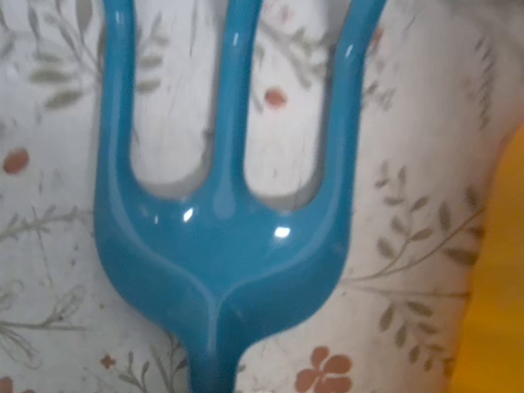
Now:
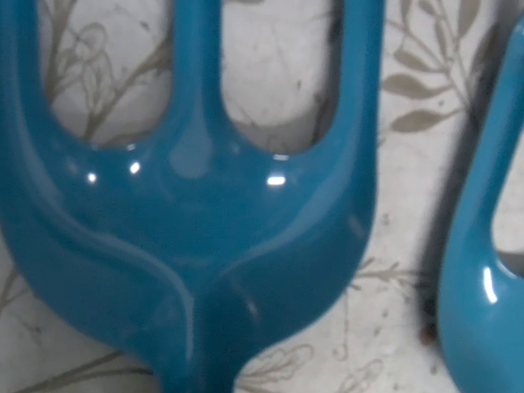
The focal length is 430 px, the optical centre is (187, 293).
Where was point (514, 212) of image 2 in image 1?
[166, 150]
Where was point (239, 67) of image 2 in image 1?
out of view
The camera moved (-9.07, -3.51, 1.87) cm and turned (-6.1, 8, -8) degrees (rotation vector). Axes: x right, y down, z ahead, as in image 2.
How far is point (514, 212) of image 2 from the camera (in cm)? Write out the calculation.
Same point in image 1: (166, 150)
Lens distortion: small, but non-square pixels can throw off triangulation
Estimated depth ≈ 9.8 cm
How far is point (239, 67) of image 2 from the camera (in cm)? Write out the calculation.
Same point in image 1: out of view, so can't triangulate
Estimated depth ≈ 8.2 cm
